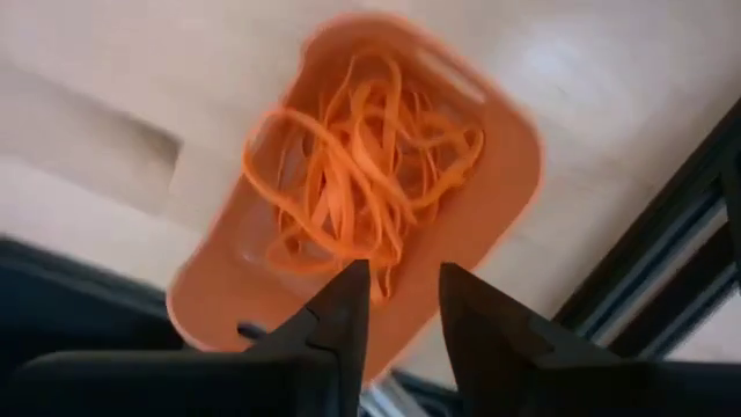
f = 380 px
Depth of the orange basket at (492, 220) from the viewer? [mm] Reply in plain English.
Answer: The scene depth at the orange basket at (492, 220) is 155 millimeters.
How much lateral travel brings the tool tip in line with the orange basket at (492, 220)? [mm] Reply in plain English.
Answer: Relative to the jaws, the side-to-side position of the orange basket at (492, 220) is 39 millimeters right.
